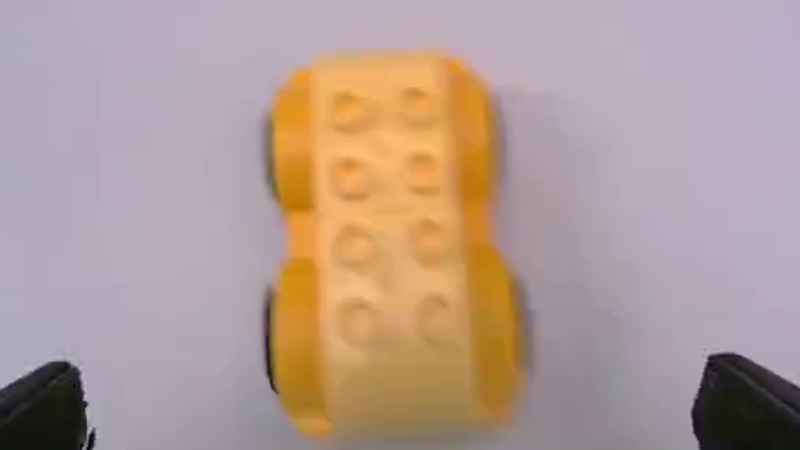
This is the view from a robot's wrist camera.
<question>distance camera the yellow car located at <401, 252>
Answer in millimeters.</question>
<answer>141 millimeters</answer>
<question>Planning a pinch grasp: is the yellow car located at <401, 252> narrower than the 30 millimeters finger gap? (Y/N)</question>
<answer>N</answer>
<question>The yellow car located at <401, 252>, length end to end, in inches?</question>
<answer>3.5 inches</answer>
